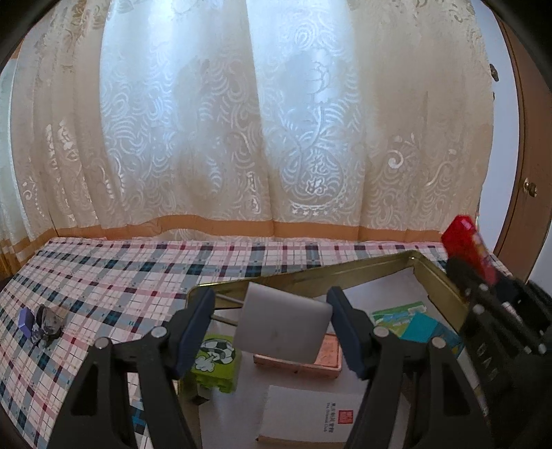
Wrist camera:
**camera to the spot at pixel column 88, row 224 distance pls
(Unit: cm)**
35.0 centimeters

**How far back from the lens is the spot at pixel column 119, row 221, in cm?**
33.9 centimeters

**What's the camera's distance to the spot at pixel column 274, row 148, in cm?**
28.3 centimeters

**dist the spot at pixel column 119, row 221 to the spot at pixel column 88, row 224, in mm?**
117 millimeters

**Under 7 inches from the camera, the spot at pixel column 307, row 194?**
no

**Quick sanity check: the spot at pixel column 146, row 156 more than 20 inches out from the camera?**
no

